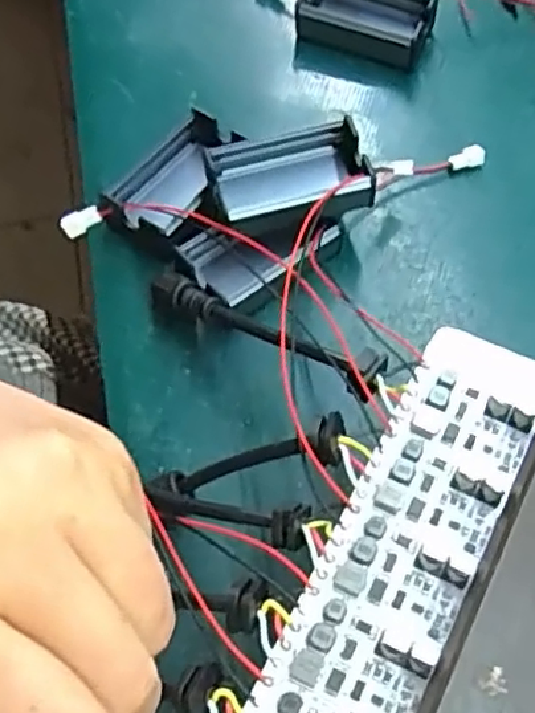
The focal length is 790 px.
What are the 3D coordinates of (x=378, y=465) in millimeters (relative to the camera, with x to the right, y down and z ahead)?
(30, 29, 206)

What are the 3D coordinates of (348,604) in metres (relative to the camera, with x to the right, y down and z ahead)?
(0.020, 0.061, 0.189)

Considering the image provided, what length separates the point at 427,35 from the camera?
1.096ft

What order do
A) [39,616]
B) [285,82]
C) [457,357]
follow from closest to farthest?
[39,616]
[457,357]
[285,82]

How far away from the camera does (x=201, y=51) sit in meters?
0.34

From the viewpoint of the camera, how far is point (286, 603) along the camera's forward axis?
190 mm

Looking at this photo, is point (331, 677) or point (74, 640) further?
point (331, 677)

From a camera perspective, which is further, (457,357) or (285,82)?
(285,82)

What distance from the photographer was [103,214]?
0.943 feet

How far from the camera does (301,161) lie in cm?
28.8

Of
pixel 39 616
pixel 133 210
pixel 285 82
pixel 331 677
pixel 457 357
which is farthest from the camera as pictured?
pixel 285 82

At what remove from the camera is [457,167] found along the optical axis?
30.4 cm

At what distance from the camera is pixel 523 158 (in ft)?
1.01

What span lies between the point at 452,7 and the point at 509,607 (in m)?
0.26

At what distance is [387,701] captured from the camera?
0.18m

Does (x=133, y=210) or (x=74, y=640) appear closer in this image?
(x=74, y=640)

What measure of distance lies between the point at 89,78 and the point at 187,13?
5.4 cm

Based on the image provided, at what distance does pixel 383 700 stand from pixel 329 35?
26.4 centimetres

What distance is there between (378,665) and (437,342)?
0.09 m

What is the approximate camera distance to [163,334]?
0.900 feet

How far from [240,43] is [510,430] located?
213 mm

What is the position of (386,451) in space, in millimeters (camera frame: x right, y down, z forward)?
(32, 26, 208)
